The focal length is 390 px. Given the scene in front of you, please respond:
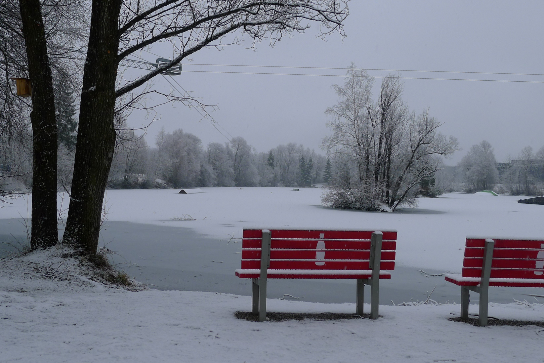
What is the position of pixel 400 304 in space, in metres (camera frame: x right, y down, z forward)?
(1.85, 1.77, 5.58)

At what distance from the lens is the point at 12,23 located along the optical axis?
22.4 ft

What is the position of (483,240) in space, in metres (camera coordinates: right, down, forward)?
(2.07, 0.58, 3.81)

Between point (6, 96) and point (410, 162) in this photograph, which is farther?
point (410, 162)

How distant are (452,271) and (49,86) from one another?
314 inches

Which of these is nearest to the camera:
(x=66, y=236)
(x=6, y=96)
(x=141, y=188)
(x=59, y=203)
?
(x=66, y=236)

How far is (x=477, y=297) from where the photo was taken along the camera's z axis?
6.14 metres

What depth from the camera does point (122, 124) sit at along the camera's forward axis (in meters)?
9.51

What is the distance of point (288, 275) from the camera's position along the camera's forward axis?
3654 mm

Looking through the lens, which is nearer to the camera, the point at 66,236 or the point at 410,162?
the point at 66,236

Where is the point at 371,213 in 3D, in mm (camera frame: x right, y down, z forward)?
(5822, 1879, 22688)

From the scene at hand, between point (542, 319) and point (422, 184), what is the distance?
44.5 m

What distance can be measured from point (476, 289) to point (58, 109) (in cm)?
712

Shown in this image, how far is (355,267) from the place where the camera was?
12.5 feet

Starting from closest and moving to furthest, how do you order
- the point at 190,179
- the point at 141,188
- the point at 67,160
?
the point at 67,160 → the point at 141,188 → the point at 190,179

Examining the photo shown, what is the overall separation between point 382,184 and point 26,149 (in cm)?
2008

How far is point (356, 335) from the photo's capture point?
3309 mm

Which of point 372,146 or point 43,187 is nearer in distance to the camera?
point 43,187

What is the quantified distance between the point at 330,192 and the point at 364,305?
71.1ft

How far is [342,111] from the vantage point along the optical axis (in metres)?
26.3

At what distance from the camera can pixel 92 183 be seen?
17.4ft

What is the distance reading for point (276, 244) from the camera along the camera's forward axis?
12.0ft

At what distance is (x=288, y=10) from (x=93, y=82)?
10.6 feet
